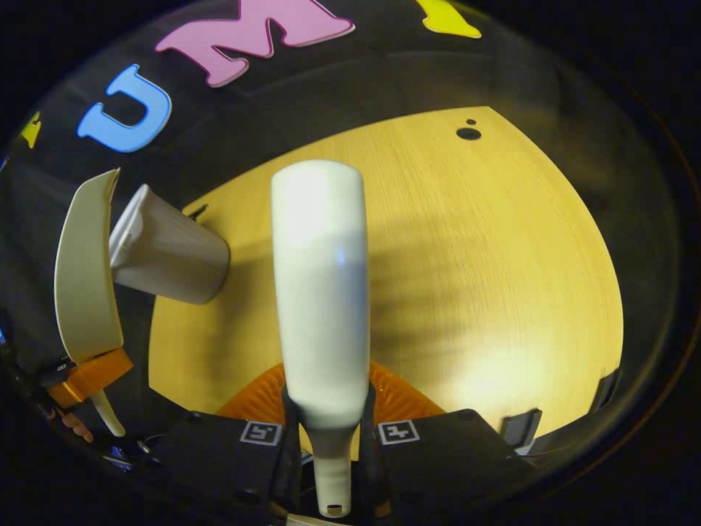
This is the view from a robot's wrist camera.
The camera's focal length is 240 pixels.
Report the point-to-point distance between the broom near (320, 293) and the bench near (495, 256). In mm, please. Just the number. 286
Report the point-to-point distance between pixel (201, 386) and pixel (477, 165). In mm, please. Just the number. 704
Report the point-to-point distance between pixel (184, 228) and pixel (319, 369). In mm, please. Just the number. 404
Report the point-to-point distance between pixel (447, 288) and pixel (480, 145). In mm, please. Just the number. 336
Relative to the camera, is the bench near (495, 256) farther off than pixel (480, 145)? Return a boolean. False
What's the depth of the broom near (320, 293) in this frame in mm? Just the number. 83
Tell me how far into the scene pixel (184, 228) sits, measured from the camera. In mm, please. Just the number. 342
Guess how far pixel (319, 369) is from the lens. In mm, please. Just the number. 85
